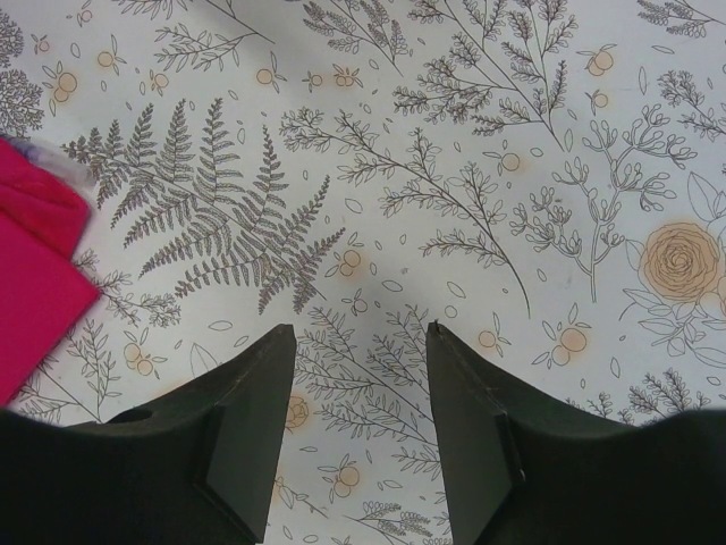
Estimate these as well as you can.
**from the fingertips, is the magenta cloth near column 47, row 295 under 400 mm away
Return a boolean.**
True

